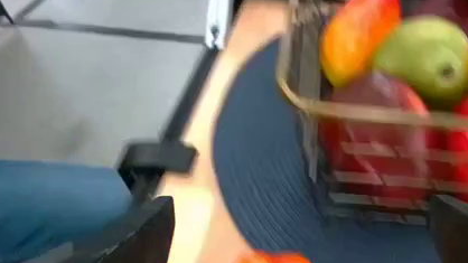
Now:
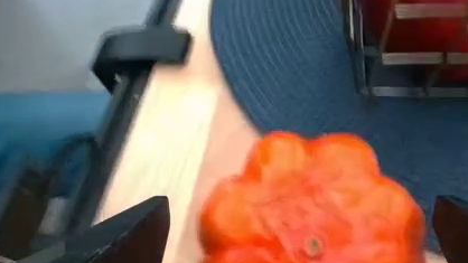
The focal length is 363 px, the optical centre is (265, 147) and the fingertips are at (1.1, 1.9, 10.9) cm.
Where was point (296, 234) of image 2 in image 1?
out of view
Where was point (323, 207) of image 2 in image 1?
out of view
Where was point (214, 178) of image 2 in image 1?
out of view
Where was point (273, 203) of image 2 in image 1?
out of view
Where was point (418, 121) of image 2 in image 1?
[357, 238]
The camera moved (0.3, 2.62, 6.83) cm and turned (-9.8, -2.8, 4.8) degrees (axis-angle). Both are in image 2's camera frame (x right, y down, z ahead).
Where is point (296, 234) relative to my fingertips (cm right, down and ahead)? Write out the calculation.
Match in image 1: out of view, so can't triangulate
Depth by eye ≈ 9.7 cm
Right of the camera = (x − centre x) × depth / focal length = (296 − 265) × 9.7 / 363 = 0.8 cm
Down from the camera = (y − centre y) × depth / focal length = (234 − 147) × 9.7 / 363 = 2.3 cm
Offset = (right, down, depth) − fingertips = (0.8, 2.3, 9.7) − (1.1, 1.9, 10.9) = (-0.3, 0.4, -1.2) cm
Would the fingertips close on that exact spot? yes
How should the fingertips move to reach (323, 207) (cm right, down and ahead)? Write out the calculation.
Match in image 1: out of view, so can't triangulate
Depth by eye ≈ 9.9 cm
Right of the camera = (x − centre x) × depth / focal length = (323 − 265) × 9.9 / 363 = 1.6 cm
Down from the camera = (y − centre y) × depth / focal length = (207 − 147) × 9.9 / 363 = 1.6 cm
Offset = (right, down, depth) − fingertips = (1.6, 1.6, 9.9) − (1.1, 1.9, 10.9) = (0.5, -0.3, -1.0) cm
Would the fingertips close on that exact spot? yes
